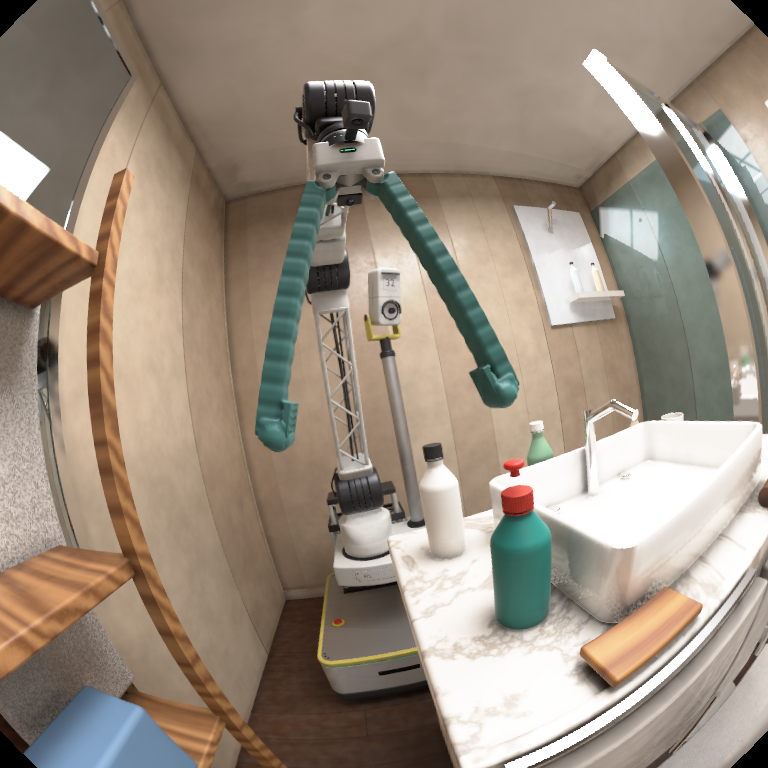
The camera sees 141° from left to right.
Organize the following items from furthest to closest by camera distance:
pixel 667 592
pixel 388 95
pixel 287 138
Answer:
pixel 287 138 → pixel 388 95 → pixel 667 592

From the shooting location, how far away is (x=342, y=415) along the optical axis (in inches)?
64.05

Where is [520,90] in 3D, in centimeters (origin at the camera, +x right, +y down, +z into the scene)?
(73.1, -157.2, 102.2)

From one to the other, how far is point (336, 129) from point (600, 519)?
2.281ft

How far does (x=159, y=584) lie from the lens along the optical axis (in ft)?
0.987

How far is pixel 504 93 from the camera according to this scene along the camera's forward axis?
106.0cm

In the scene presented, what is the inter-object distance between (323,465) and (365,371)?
0.550 meters

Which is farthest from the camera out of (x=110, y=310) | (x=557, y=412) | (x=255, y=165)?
(x=557, y=412)

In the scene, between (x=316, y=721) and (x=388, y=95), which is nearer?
(x=316, y=721)

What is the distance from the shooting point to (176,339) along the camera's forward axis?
39.47 inches

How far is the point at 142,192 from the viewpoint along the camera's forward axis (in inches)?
28.14

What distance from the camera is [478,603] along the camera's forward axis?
0.324 meters

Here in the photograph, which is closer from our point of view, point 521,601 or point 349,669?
point 521,601

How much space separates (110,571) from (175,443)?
75.2 centimetres

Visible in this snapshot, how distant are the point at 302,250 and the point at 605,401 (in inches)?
89.16

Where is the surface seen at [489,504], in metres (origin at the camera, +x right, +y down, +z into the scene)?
(0.623, 0.711, 1.675)

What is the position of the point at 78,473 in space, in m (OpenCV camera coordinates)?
(-0.662, 0.194, 0.423)

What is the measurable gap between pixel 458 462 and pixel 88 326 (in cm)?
169.3

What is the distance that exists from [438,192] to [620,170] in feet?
4.834

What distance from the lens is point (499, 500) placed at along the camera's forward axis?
0.468 metres

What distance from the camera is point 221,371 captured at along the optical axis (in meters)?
1.435

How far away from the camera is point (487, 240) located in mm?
1795

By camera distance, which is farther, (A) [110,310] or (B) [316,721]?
(B) [316,721]
